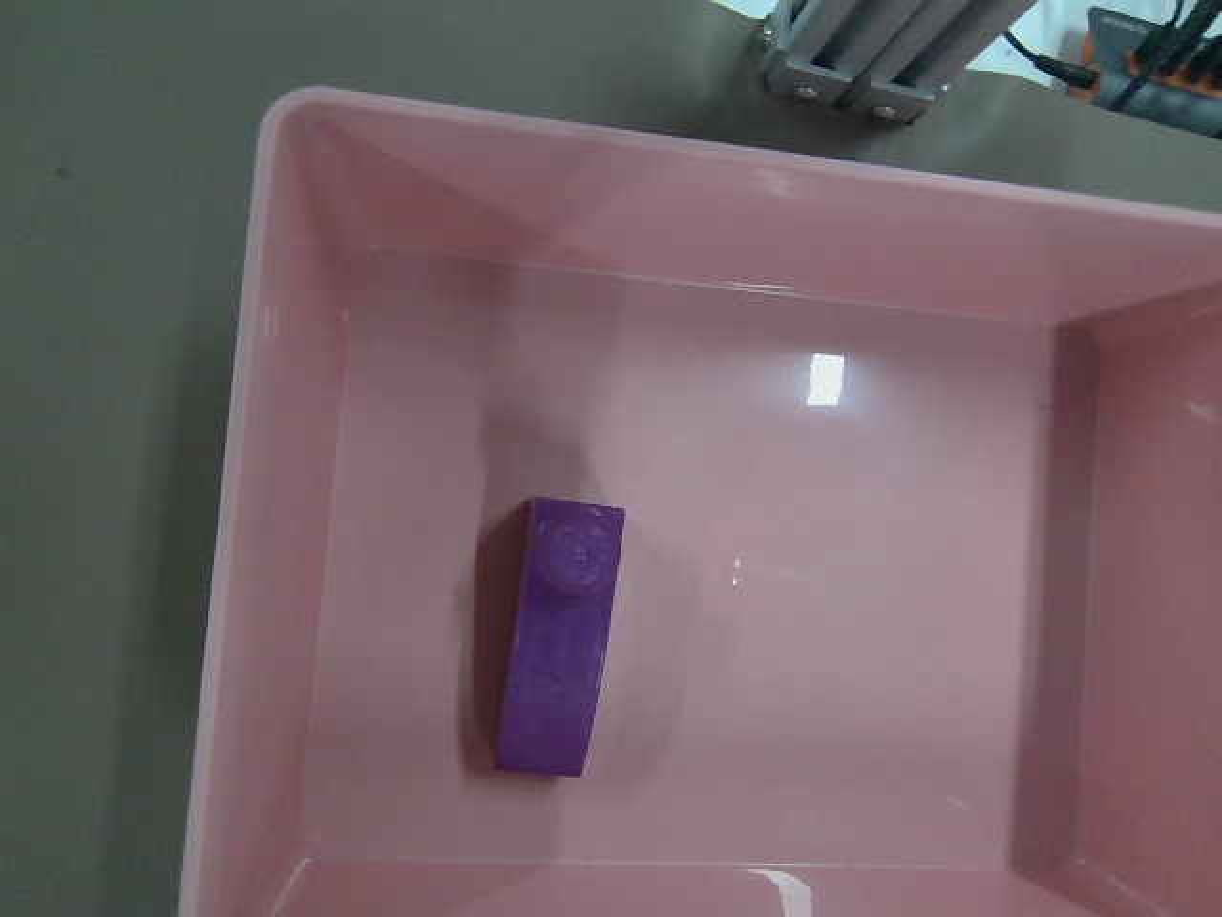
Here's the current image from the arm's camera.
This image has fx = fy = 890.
Operator: Estimate the camera's range to the purple block at column 569, row 564. Reply in plain English.
Robot: Roughly 33.6 cm from the viewpoint.
Operator: Not the length, the width: how wide is the purple block at column 569, row 564? Reply in plain English.
Robot: 3.5 cm wide.
Operator: What size is the purple block at column 569, row 564 along its longest edge? Reply in plain English.
Robot: 10.3 cm, roughly.
